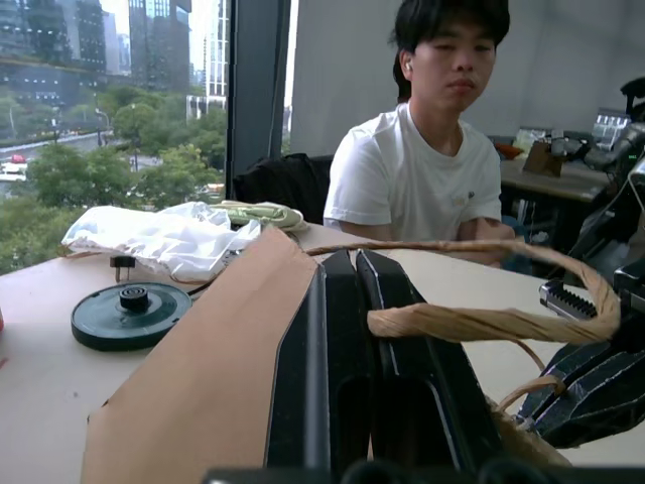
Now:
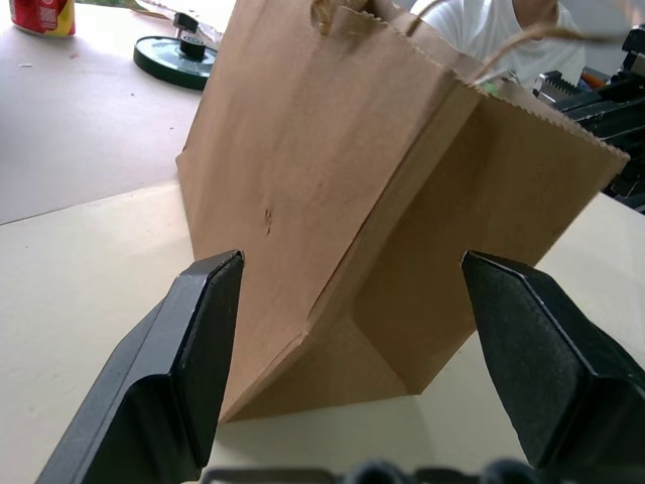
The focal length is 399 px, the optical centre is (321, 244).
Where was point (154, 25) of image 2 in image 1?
[89, 270]
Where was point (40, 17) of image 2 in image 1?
out of view
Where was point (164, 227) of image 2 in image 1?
out of view
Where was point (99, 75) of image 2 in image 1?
[34, 378]
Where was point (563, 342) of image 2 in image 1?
on the gripper
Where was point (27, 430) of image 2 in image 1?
out of view
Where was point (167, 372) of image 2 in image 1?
on the gripper
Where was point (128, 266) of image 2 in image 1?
out of view
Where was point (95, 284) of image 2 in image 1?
out of view
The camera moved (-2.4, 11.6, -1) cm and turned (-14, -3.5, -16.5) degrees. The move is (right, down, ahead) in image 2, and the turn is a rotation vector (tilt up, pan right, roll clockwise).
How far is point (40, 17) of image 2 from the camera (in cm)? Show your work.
Same point in image 1: out of view, so can't triangulate
Depth by eye ≈ 36.6 cm
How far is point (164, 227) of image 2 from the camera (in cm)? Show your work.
Same point in image 1: out of view, so can't triangulate
Depth by eye ≈ 23.6 cm
